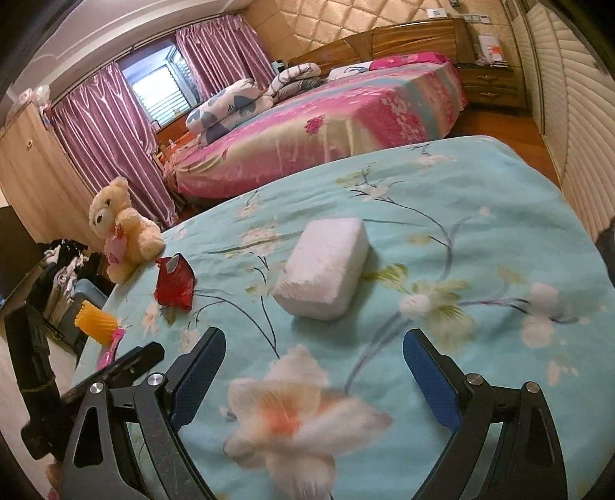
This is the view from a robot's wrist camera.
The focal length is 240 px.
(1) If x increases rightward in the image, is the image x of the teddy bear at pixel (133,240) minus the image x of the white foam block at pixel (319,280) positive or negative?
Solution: negative
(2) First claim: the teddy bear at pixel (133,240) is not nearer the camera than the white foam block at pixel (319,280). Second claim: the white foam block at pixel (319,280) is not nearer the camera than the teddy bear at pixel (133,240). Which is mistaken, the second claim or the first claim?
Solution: the second claim
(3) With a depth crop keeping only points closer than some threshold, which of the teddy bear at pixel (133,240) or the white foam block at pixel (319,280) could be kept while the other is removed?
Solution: the white foam block
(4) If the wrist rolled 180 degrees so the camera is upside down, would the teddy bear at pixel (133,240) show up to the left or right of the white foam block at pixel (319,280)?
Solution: right
